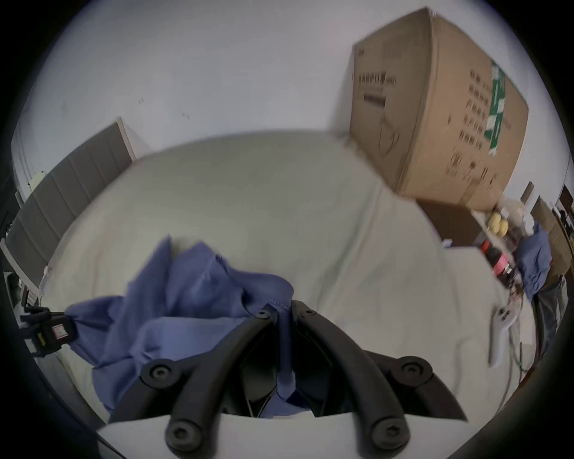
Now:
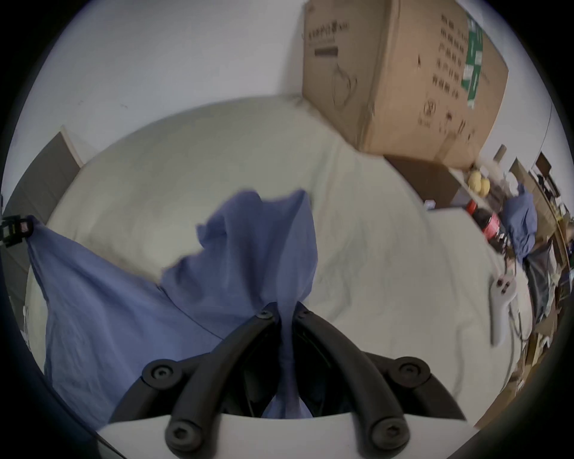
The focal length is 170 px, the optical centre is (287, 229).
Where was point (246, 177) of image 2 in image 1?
[310, 207]
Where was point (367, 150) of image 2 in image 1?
[403, 194]
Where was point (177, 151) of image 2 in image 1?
[246, 173]
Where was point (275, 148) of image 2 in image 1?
[331, 186]
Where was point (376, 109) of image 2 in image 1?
[412, 161]
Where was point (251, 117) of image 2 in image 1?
[308, 153]
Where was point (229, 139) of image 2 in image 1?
[292, 172]
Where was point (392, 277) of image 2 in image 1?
[410, 292]
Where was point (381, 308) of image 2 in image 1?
[400, 312]
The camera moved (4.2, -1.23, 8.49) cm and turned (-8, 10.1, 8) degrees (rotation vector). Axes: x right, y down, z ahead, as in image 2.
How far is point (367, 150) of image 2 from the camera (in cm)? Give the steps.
Match in image 1: (403, 194)
Lens distortion: too large to triangulate
Depth ≈ 30.9 cm
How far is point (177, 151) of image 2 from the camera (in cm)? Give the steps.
Match in image 1: (246, 173)
Lens distortion: too large to triangulate
Depth ≈ 32.6 cm
